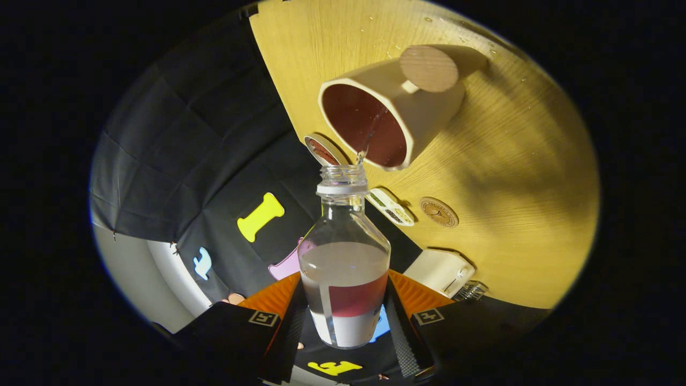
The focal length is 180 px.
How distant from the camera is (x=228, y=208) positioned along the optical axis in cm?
85.9

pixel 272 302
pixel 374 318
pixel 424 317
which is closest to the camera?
pixel 424 317

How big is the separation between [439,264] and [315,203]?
1.996ft

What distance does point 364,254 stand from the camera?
0.100 meters

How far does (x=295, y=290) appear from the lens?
0.107 meters

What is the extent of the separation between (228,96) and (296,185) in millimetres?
678

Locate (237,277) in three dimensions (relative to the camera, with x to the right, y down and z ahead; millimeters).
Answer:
(-629, 502, 745)

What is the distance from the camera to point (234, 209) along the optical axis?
33.57 inches

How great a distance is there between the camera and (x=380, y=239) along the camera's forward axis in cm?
11.1

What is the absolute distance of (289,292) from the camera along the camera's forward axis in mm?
103

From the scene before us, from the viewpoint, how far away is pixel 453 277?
360mm

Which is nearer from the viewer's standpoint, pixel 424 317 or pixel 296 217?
pixel 424 317

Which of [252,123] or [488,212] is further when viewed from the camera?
[252,123]

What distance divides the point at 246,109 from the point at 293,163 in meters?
0.458

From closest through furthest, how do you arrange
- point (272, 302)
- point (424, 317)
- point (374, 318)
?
point (424, 317) → point (272, 302) → point (374, 318)

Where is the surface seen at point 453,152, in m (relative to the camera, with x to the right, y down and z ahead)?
(0.140, -0.073, 0.198)

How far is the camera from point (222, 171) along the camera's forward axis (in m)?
0.852

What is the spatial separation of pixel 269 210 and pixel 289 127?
1.939ft

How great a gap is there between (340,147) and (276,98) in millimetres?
668

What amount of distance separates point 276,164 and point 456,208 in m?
0.899

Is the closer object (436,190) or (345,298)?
(345,298)

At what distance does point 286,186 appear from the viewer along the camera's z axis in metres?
0.862

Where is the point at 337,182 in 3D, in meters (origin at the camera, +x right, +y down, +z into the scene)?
(-0.007, -0.012, 0.104)
